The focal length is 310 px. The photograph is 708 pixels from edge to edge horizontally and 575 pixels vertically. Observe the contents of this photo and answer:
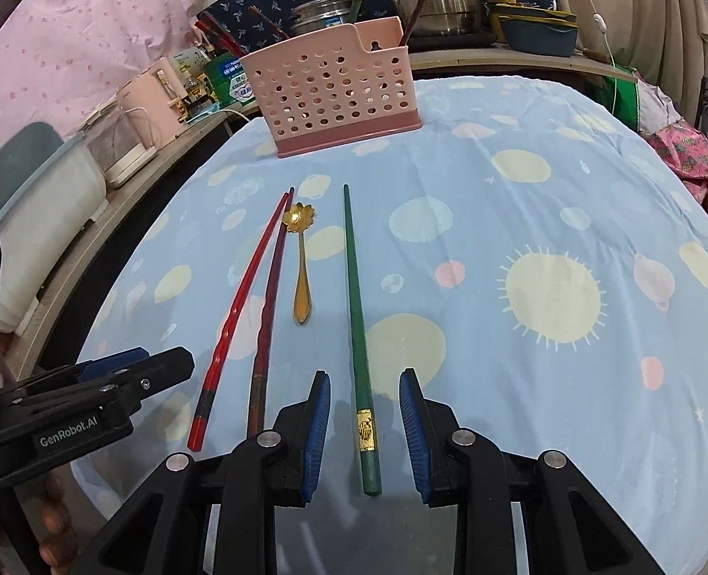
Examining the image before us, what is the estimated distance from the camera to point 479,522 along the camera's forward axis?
0.147ft

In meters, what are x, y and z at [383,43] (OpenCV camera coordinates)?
(0.032, -0.303, 0.290)

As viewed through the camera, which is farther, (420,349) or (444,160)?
(444,160)

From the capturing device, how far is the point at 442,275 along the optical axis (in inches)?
7.00

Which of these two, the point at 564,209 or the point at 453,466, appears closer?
the point at 453,466

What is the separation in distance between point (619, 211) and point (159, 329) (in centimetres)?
38.8

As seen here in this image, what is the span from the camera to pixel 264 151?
39.5cm

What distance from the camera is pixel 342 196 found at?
261 mm

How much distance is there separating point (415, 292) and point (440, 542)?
5.20 inches

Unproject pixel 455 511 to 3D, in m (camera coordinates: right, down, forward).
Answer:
(0.041, 0.092, 0.096)

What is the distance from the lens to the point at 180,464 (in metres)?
0.06

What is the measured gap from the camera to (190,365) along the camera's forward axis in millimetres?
150

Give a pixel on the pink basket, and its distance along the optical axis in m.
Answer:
[333, 91], 0.295 m

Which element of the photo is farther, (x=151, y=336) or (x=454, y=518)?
(x=151, y=336)

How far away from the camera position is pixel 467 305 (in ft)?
0.52

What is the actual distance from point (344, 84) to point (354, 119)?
0.150ft

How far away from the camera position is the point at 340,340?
0.17m

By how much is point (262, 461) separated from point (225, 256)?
0.728 ft
